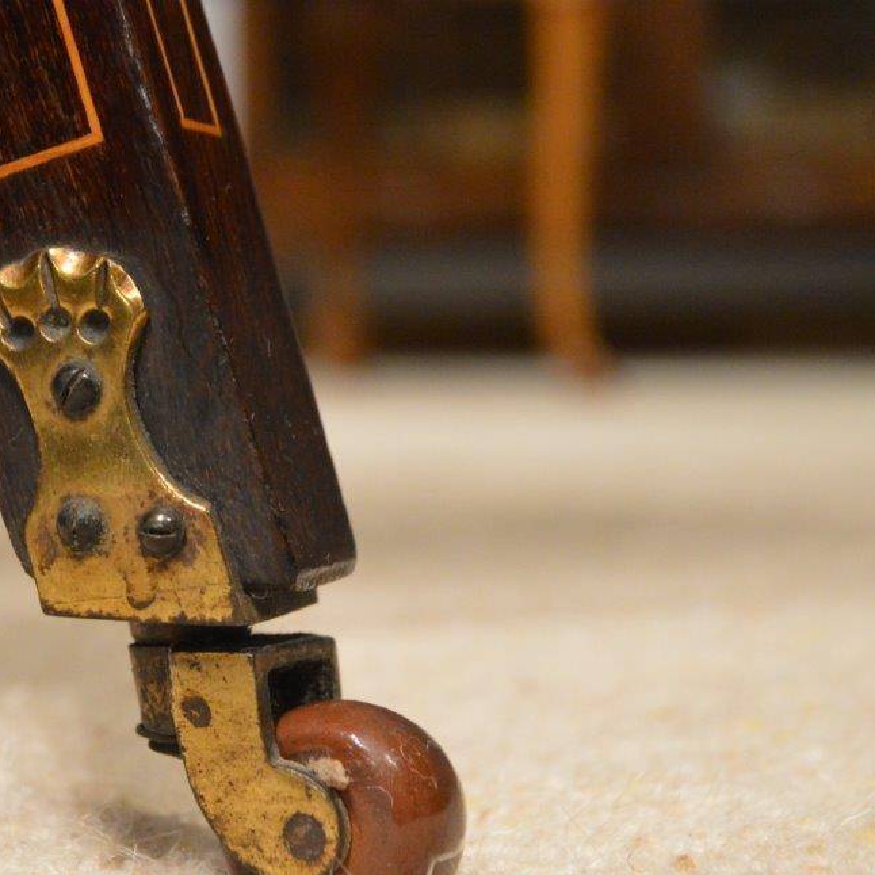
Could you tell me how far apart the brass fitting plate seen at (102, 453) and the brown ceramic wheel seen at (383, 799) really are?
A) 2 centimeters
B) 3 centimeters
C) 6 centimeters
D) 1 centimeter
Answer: C
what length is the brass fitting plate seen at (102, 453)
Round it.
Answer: 5 centimeters.
